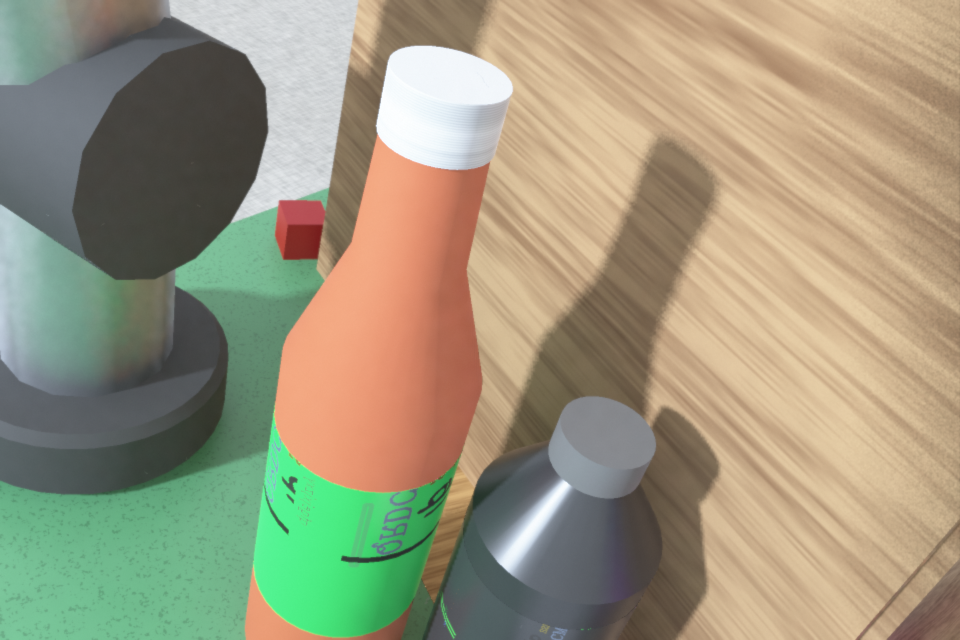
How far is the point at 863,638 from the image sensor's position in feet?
0.877

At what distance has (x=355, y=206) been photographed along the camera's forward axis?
47.5 centimetres

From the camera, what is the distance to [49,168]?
11.02 inches

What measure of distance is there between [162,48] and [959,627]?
1.158 ft

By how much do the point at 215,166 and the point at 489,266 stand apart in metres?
0.118

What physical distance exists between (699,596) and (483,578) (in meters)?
0.081

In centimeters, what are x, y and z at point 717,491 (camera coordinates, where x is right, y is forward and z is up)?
(7.8, 30.0, -5.6)

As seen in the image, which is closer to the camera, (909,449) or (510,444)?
(909,449)

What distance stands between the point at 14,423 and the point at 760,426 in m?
0.274

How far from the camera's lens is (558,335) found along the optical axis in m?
0.354

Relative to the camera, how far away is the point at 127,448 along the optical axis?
0.364 meters

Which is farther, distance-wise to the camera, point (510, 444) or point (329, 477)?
point (510, 444)

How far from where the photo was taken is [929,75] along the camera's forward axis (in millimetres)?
218

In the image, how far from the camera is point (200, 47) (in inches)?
11.56

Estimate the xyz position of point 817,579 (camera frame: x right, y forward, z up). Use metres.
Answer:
(0.101, 0.273, -0.077)

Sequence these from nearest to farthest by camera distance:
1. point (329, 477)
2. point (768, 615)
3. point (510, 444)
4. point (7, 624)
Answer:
point (329, 477) → point (768, 615) → point (7, 624) → point (510, 444)

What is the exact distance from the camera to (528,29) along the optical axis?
1.102 feet

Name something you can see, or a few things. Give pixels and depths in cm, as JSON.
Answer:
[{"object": "cube", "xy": [299, 228], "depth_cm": 51.9}]
